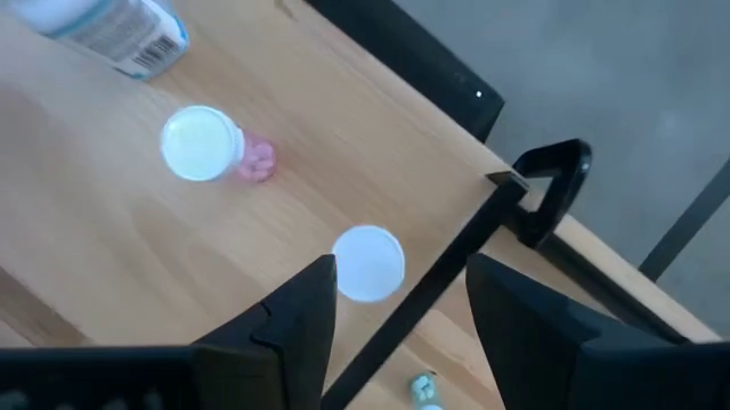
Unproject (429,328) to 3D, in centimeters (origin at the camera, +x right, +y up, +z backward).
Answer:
(5.2, -11.4, -34.3)

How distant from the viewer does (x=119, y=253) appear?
0.632ft

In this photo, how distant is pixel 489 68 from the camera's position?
114.8 centimetres

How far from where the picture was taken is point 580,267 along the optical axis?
0.318 metres

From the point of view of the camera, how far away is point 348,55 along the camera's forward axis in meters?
0.191

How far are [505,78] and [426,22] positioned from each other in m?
0.303

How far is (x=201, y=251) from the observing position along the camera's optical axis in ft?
0.632

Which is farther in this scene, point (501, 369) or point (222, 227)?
point (222, 227)

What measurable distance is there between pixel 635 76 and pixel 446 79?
859 millimetres

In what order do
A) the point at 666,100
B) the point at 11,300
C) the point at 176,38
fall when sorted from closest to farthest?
the point at 176,38, the point at 11,300, the point at 666,100

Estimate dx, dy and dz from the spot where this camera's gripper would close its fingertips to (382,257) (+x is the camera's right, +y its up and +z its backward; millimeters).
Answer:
(-7, 0, -19)

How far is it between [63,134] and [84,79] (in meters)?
0.032

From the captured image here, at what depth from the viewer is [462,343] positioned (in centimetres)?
34.3

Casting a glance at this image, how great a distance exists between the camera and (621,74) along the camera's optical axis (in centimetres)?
114.5

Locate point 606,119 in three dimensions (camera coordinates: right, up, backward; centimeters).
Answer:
(72.9, 27.2, -114.8)

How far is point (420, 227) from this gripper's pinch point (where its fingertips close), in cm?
8.1

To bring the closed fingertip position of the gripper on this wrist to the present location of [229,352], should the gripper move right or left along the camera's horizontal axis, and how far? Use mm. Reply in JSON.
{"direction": "left", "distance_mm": 27}

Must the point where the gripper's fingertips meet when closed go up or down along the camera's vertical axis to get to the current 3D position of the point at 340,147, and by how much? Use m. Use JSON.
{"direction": "up", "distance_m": 0.048}

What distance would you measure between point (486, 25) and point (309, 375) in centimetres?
127.7

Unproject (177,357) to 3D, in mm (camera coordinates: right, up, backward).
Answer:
(-19, -14, -35)

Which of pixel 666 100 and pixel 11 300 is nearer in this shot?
pixel 11 300

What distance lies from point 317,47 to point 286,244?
0.103 meters

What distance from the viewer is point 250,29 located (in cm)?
19.0

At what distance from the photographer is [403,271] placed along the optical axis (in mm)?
128

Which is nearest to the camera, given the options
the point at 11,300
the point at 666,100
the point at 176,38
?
the point at 176,38

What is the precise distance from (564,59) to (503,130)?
0.952 ft

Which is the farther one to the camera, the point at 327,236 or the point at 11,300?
the point at 11,300
